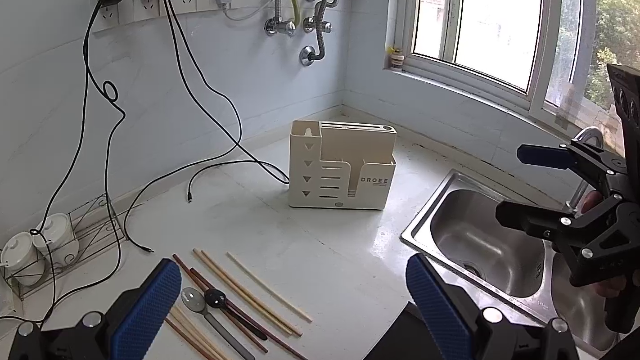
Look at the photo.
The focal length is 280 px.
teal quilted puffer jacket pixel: not visible
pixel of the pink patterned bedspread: no pink patterned bedspread visible
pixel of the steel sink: (478, 238)
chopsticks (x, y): (249, 296)
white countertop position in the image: (334, 256)
